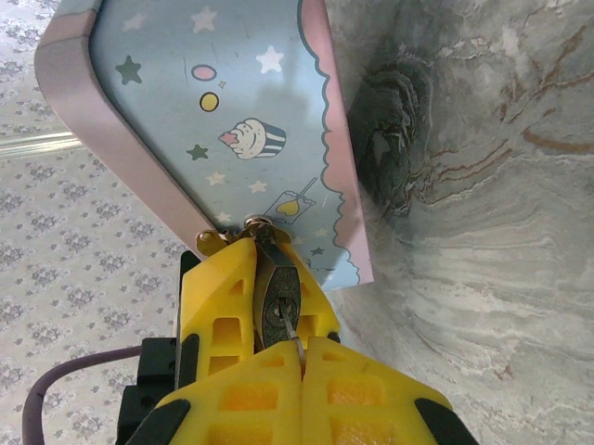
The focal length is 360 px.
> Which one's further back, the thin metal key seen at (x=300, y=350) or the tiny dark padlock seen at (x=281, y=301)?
The tiny dark padlock.
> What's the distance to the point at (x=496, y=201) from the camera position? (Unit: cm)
Approximately 12.4 centimetres.
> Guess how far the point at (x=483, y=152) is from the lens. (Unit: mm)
Approximately 125 millimetres.
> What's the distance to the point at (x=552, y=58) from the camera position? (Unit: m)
Approximately 0.093 metres.
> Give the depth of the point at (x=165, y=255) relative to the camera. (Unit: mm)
Approximately 747 millimetres.
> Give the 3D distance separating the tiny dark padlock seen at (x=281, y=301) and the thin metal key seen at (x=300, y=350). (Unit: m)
Approximately 0.042 metres.
